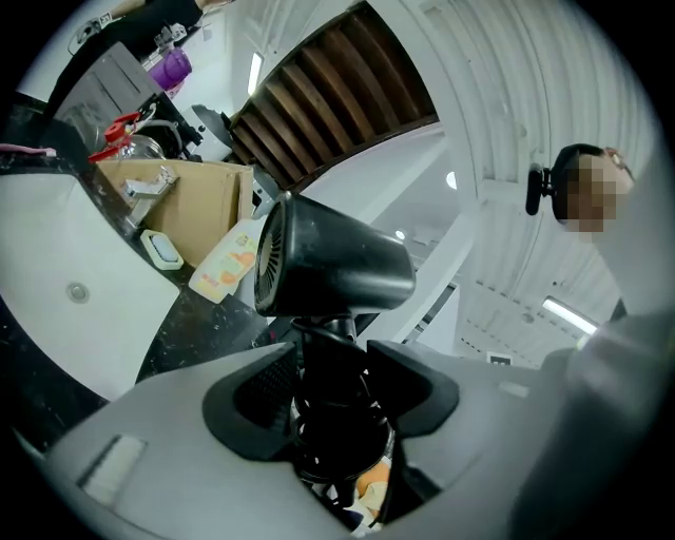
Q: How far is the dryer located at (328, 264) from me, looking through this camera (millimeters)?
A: roughly 95 mm
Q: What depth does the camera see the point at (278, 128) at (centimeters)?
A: roughly 147.9 cm
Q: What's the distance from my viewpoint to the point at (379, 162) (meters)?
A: roughly 1.271 m
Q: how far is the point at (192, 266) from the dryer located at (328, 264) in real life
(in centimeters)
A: roughly 49.0 cm
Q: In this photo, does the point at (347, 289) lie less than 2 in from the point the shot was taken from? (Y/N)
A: N
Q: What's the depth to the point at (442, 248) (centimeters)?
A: roughly 138.2 cm
